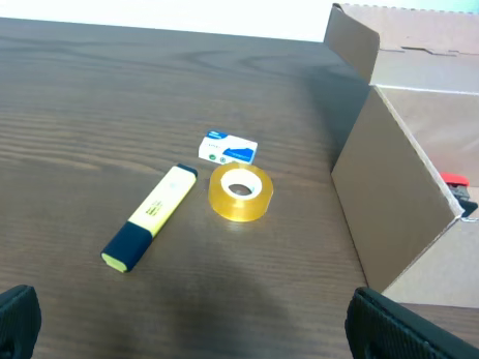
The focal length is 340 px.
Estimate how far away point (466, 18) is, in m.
0.347
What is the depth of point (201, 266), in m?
0.256
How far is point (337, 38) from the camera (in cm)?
32.7
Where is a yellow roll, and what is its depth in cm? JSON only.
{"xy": [242, 208], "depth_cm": 28.2}
